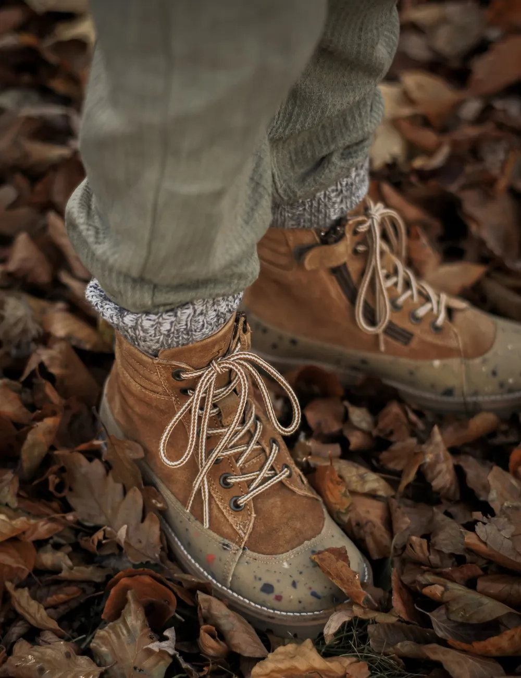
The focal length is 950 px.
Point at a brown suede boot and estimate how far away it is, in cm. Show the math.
Position in the image: (228, 476)
Edges: (120, 338), (315, 633)
Span in the image = sqrt((315 - 120)^2 + (633 - 338)^2) = 354 px
Real span: about 24.3 cm
Distance = focal length * real span / span in the image = 950 * 24.3 / 354 = 65.2 cm
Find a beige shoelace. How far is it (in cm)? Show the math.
Position in the image: (232, 431)
Edges: (208, 526), (238, 347)
Span in the image = sqrt((238 - 208)^2 + (526 - 347)^2) = 181 px
Real span: about 12.2 cm
Distance = focal length * real span / span in the image = 950 * 12.2 / 181 = 64.0 cm
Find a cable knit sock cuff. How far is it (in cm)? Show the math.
Position in the image: (165, 321)
Edges: (101, 316), (226, 322)
Span in the image = sqrt((226 - 101)^2 + (322 - 316)^2) = 125 px
Real span: about 7.7 cm
Distance = focal length * real span / span in the image = 950 * 7.7 / 125 = 58.5 cm
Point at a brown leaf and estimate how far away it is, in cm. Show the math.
Position in the image: (112, 506)
Edges: (61, 455), (158, 556)
Span in the image = sqrt((158 - 61)^2 + (556 - 455)^2) = 140 px
Real span: about 10.2 cm
Distance = focal length * real span / span in the image = 950 * 10.2 / 140 = 69.2 cm
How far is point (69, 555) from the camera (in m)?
0.69
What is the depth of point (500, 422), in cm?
78.3
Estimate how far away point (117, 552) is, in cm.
68.4
